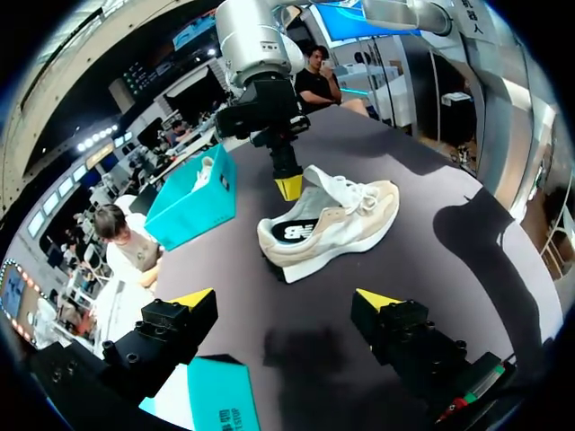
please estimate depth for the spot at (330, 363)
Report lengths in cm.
21.9cm
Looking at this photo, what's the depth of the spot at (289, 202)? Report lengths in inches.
19.8in
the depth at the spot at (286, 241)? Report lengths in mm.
302mm
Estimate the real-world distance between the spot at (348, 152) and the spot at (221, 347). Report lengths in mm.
629mm
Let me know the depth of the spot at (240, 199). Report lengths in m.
0.613m
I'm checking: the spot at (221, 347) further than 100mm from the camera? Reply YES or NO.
YES
